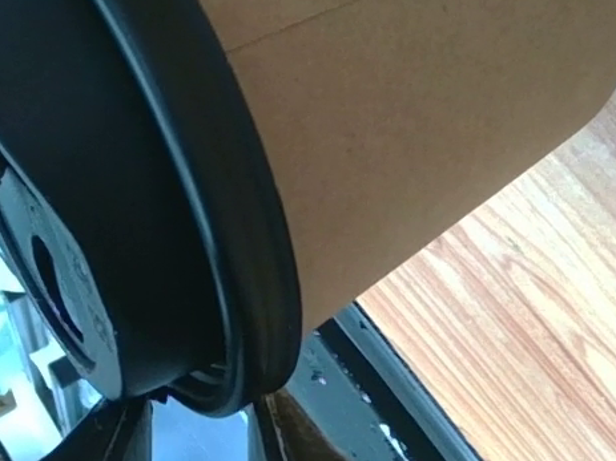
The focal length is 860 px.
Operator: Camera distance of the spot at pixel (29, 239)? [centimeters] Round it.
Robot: roughly 12 cm
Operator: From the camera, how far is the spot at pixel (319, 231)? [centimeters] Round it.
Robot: roughly 11 cm
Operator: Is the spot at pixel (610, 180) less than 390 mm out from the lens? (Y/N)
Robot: Y
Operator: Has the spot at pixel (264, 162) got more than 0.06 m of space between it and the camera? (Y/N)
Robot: Y
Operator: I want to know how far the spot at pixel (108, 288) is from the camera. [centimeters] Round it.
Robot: roughly 10 cm
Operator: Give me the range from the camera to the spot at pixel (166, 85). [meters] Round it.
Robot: roughly 0.09 m
